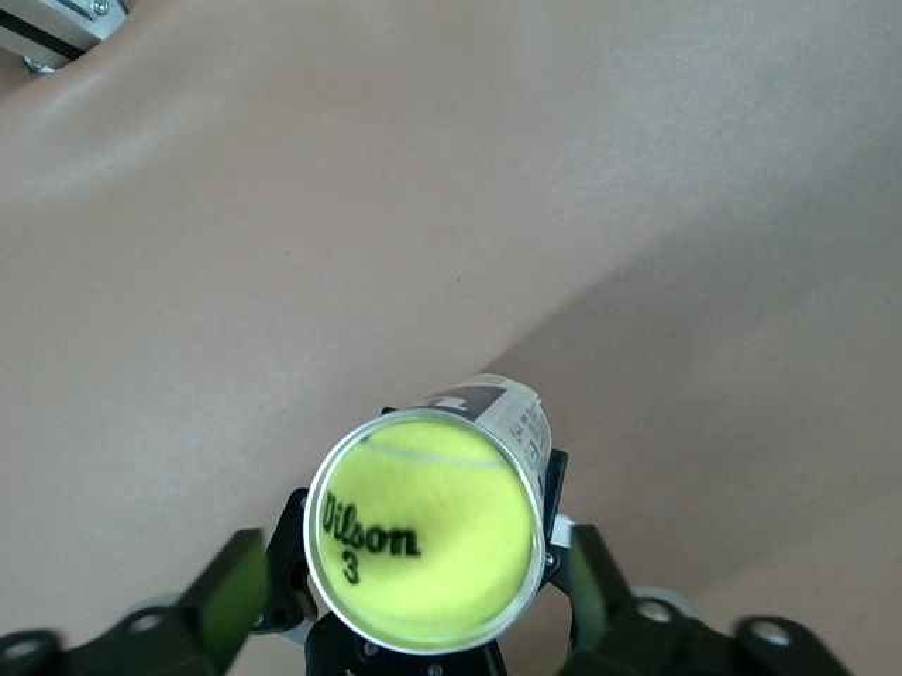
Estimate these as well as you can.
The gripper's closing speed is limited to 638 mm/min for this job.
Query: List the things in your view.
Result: Tennis ball, can, black gripper fingers, metal bar, beige surface
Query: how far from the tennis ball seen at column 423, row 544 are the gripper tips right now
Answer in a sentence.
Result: That's about 5 mm.
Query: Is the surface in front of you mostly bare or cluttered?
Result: Mostly bare
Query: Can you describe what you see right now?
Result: A can with a yellow-green Wilson tennis ball visible at its end is between black gripper fingers, above a plain beige surface.
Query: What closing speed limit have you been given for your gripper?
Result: My gripper's closing speed is limited to 638 mm/min.
